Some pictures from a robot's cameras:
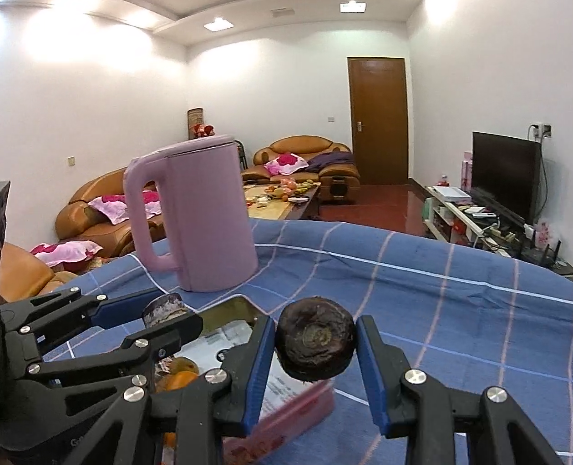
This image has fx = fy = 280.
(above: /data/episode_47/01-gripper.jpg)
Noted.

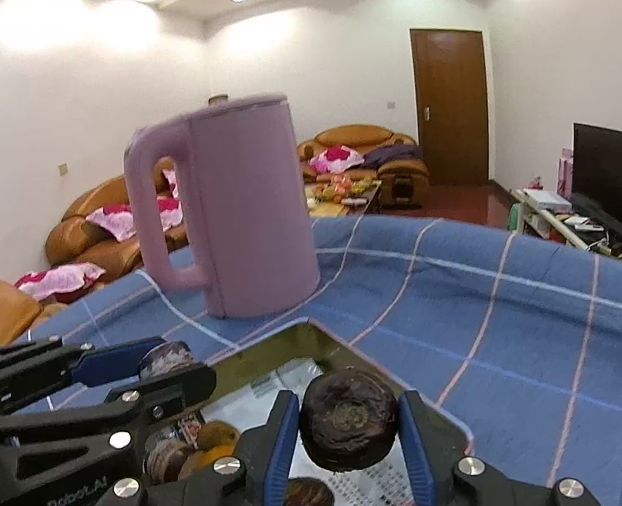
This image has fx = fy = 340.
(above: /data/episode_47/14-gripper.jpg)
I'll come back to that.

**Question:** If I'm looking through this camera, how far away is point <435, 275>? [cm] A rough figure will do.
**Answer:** About 31 cm.

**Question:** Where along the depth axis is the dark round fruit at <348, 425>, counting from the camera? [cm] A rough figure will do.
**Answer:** About 10 cm.

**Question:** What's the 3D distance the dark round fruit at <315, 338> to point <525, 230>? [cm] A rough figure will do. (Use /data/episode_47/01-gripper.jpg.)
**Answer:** About 147 cm.

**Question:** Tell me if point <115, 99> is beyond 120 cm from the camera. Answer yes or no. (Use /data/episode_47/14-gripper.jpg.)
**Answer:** Yes.

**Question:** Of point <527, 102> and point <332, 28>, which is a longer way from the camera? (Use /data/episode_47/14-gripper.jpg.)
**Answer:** Point <332, 28>.

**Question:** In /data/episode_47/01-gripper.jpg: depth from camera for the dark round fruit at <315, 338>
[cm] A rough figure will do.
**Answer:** About 11 cm.

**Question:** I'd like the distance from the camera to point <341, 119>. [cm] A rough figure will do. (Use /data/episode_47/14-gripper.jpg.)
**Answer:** About 401 cm.

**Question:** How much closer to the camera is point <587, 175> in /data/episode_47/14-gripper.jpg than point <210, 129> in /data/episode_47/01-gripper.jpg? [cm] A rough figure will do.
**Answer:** 268 cm.

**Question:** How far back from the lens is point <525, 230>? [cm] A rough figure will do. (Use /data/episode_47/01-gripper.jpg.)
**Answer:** About 100 cm.

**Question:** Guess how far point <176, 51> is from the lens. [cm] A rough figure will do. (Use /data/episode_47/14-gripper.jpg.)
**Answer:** About 342 cm.

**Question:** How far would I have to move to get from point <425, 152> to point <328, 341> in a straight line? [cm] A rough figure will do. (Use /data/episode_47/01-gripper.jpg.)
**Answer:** About 392 cm.

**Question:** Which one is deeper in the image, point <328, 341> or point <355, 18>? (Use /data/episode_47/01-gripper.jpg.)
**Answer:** Point <355, 18>.

